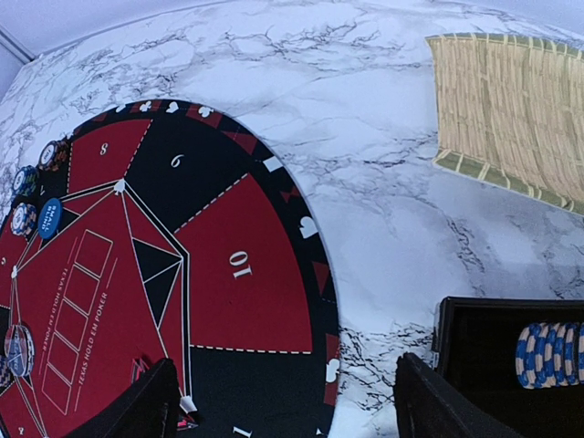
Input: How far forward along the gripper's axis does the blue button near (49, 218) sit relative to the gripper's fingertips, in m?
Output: 0.199 m
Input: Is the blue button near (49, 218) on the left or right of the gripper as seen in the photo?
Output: Left
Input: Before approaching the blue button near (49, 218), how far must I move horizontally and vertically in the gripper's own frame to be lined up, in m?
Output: 0.265 m left and 0.041 m down
